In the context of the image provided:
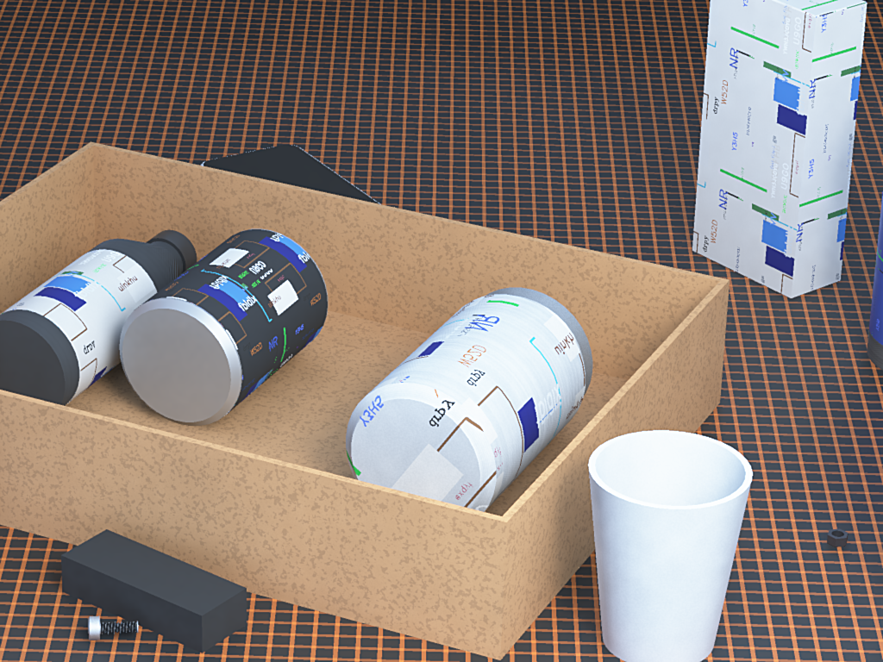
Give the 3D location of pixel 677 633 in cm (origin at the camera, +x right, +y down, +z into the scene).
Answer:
(11.1, 14.2, 145.4)

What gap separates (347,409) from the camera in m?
1.686

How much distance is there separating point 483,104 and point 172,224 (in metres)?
0.347

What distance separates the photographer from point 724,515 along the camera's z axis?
4.677ft

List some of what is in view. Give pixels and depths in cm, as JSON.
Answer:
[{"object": "box", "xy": [779, 139], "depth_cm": 180.7}, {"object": "bolt", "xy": [108, 627], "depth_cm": 147.0}]

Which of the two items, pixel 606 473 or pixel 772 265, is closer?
pixel 606 473

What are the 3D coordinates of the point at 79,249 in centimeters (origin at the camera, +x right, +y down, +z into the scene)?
(-21.4, -4.8, 183.3)

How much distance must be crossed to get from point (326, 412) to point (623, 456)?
255 millimetres

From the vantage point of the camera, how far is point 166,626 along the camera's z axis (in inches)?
58.01

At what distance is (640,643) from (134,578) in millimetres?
243

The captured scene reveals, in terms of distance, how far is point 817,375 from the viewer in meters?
1.747

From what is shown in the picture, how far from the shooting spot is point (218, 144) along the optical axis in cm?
202.2

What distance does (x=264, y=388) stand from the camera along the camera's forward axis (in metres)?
1.706

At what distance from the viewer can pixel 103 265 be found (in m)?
1.703

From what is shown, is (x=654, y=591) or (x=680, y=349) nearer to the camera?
(x=654, y=591)

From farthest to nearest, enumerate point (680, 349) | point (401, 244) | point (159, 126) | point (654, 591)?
point (159, 126) > point (401, 244) > point (680, 349) > point (654, 591)

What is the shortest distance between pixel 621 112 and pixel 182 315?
54.8 centimetres

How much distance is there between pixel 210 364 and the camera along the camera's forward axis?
1635 mm
